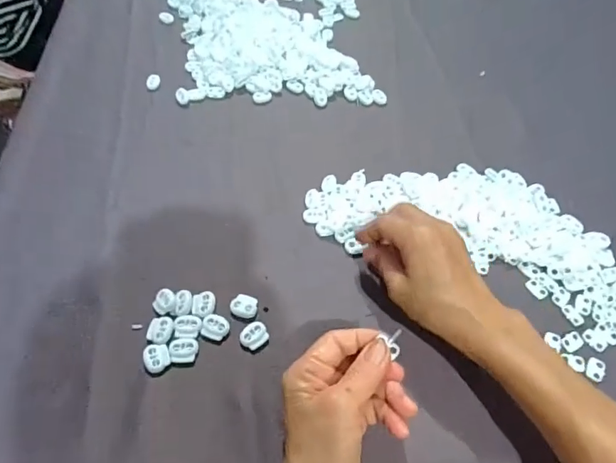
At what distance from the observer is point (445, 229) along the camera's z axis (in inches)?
13.40

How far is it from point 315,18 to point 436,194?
34.5 cm

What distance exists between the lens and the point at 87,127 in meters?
0.509

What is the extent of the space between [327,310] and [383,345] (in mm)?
84

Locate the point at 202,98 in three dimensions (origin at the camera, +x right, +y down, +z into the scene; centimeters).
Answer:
(-12.4, -15.6, 55.0)

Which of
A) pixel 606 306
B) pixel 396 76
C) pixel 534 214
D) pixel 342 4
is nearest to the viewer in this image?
pixel 606 306

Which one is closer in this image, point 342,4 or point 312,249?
point 312,249

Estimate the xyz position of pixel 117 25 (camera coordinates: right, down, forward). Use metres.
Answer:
(-0.262, -0.283, 0.642)

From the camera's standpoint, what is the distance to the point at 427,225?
1.130 feet

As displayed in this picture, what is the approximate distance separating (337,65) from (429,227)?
31.2 cm

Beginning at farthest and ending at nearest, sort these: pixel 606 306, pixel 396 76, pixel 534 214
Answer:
pixel 396 76 → pixel 534 214 → pixel 606 306

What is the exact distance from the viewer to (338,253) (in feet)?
1.388

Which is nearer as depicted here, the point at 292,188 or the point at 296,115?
the point at 292,188

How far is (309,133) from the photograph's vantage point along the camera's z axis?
51.8cm

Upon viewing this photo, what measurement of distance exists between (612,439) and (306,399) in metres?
0.174

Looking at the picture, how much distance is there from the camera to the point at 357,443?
278 mm

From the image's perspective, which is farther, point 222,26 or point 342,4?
point 342,4

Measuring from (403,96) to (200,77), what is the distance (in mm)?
243

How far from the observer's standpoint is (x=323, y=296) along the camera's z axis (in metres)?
0.399

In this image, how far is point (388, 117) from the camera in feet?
1.773

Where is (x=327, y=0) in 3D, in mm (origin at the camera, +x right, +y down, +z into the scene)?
(29, -340, 689)

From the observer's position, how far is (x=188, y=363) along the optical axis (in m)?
0.359

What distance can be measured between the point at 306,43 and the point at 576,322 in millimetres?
442
